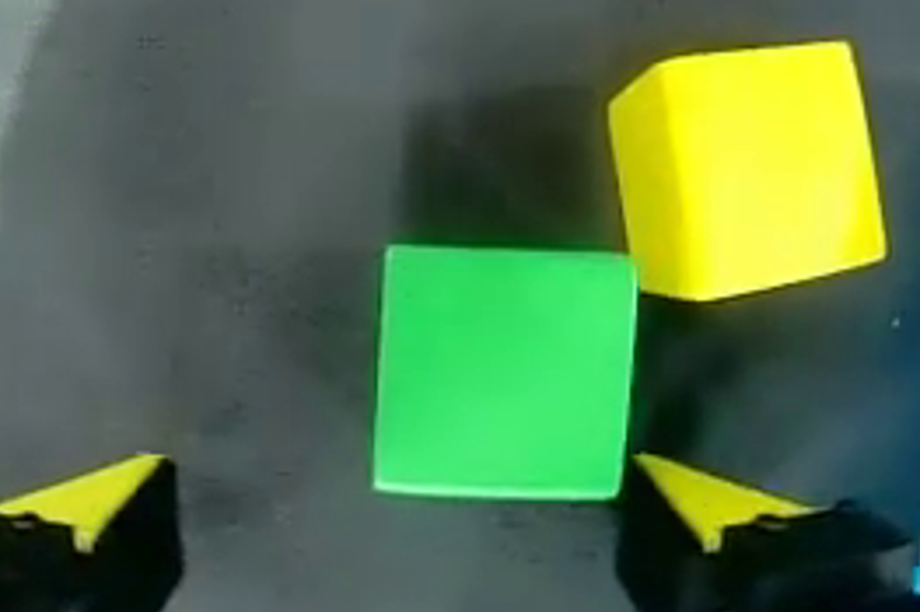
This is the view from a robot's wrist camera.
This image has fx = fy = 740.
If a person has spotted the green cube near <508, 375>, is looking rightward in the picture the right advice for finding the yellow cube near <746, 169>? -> Yes
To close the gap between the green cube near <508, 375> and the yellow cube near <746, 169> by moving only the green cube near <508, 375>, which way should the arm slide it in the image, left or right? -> Right
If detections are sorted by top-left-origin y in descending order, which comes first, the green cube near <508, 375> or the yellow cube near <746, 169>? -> The green cube
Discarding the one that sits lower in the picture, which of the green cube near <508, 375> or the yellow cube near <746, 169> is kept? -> The yellow cube
